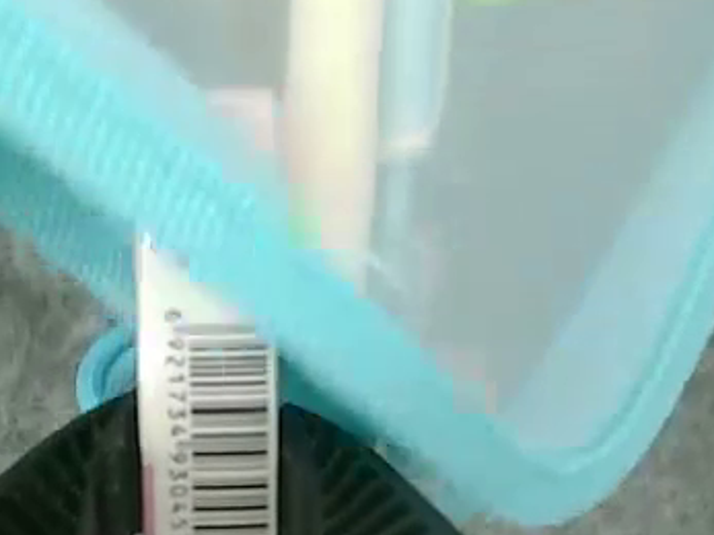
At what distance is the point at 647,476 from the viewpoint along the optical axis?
24.1cm

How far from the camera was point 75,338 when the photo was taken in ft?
0.705

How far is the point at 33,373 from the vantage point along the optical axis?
216 millimetres

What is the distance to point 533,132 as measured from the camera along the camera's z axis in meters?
0.213

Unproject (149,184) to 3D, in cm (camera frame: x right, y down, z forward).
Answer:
(-2.2, -0.9, 9.5)

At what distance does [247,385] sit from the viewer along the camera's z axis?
0.119 meters

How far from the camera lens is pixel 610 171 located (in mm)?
216

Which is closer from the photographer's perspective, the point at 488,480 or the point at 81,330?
the point at 488,480

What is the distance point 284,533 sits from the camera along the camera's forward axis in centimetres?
12.4

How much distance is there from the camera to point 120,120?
0.092m

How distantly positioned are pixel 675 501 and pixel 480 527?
5.0cm

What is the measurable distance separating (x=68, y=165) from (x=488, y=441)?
6.7 centimetres

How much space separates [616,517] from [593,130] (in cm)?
9.9

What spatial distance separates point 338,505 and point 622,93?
137mm

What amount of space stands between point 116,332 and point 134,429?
96 mm

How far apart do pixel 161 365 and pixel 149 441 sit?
0.011 m

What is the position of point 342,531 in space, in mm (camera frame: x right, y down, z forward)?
(-2, 30, 105)

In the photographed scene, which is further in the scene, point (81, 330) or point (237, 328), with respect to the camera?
point (81, 330)

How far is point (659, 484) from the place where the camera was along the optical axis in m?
0.242

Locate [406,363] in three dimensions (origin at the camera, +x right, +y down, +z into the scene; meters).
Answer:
(0.006, 0.012, 0.117)
